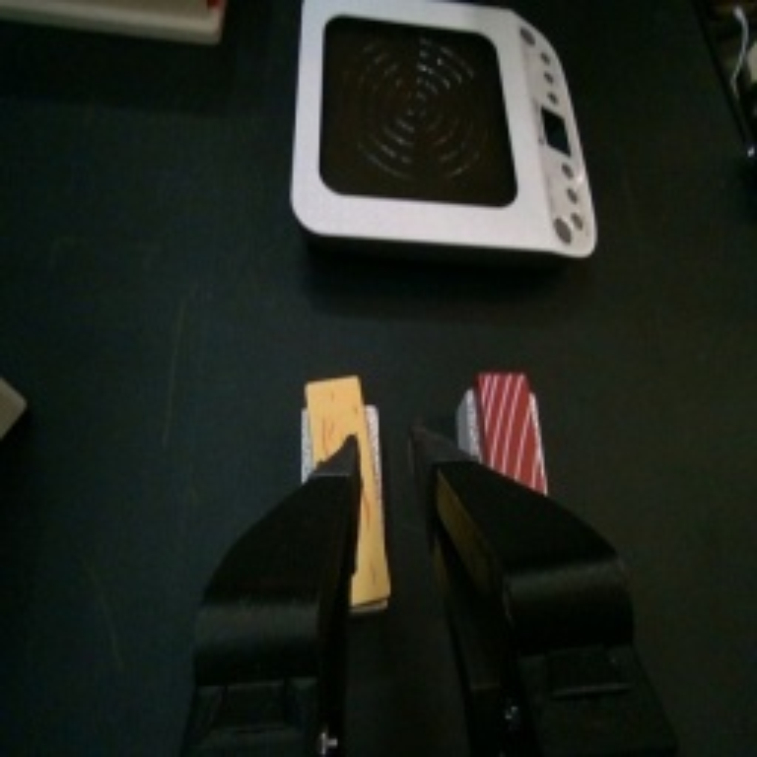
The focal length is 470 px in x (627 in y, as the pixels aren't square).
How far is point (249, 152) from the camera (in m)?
0.283
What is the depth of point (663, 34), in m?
0.358
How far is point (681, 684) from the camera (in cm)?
21.4
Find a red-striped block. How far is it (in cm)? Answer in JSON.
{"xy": [510, 433], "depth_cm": 21.3}
